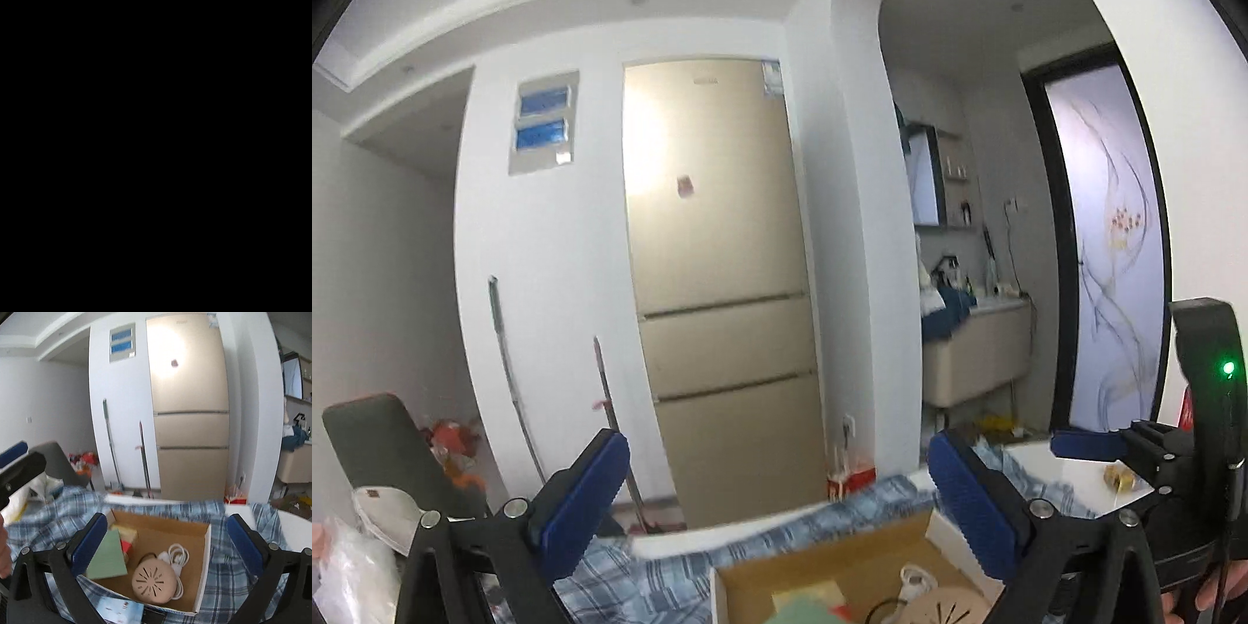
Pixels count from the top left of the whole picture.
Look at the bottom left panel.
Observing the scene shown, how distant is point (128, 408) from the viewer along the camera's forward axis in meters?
1.516

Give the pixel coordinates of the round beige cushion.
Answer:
[153,577]

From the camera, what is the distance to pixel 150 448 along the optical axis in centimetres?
163.6

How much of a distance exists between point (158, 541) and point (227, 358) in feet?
5.366

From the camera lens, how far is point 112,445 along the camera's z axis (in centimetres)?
173.8

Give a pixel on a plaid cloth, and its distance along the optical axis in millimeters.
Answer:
[234, 574], 186 millimeters

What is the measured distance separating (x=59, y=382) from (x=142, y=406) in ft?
7.457

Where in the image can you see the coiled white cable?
(179, 553)

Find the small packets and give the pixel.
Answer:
(128, 539)

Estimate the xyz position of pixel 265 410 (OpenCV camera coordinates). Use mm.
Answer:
(800, -435, 813)

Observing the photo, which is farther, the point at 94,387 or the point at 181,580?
the point at 94,387

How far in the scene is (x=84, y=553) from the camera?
6.9cm

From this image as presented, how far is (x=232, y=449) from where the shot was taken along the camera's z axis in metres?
1.416

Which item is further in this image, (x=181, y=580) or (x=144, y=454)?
(x=144, y=454)

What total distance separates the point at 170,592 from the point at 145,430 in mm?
1537

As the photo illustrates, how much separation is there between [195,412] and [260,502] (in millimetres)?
1021

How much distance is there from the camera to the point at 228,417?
85.5 cm

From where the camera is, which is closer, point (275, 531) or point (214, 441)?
point (275, 531)

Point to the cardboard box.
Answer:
(204,554)

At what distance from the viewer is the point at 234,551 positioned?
225 millimetres

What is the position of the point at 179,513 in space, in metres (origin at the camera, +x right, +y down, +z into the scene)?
(0.060, 0.116, 0.364)

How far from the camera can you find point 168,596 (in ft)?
0.475
